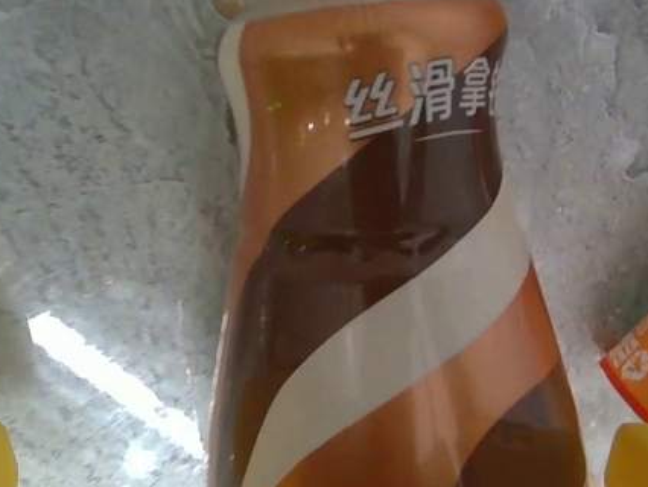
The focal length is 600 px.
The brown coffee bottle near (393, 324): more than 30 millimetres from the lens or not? yep
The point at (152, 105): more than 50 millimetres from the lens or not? yep
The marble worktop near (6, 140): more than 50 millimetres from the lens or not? yep
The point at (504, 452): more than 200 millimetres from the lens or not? nope
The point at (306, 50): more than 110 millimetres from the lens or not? nope
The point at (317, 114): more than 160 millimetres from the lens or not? nope
